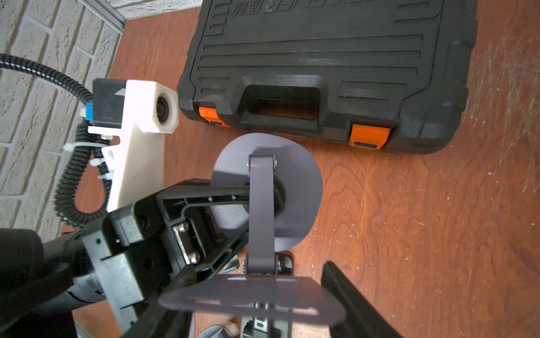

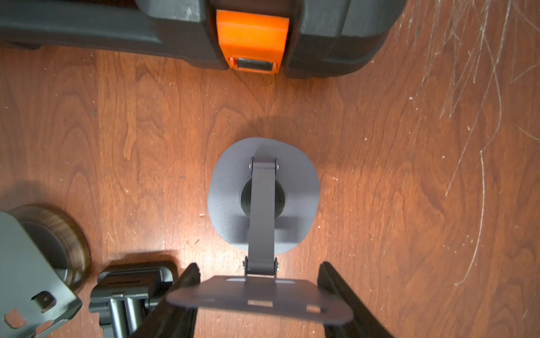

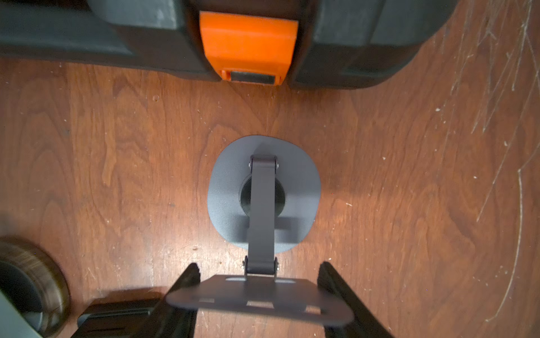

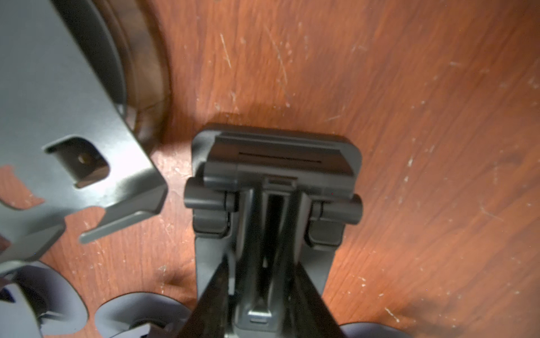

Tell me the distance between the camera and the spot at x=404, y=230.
101mm

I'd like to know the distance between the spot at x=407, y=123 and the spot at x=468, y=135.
27mm

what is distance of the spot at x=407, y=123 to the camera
79mm

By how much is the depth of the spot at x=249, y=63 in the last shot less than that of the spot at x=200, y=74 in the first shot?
215mm

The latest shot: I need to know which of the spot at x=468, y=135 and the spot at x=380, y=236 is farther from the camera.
The spot at x=380, y=236

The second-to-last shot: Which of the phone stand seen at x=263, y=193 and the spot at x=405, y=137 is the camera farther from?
The spot at x=405, y=137

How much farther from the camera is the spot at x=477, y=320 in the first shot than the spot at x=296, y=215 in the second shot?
56mm

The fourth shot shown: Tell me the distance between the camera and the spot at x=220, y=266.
90mm

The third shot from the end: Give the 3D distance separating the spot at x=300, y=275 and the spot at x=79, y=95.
243mm

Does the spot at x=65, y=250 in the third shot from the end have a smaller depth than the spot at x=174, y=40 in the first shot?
Yes

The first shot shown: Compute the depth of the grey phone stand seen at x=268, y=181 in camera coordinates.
117mm

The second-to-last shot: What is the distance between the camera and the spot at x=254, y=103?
134mm

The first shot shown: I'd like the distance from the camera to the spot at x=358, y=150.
264mm

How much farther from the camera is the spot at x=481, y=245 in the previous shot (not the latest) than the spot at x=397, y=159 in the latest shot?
61mm

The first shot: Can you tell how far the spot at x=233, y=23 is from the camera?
281mm

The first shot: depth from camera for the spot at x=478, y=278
202mm

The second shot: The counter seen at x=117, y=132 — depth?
163mm

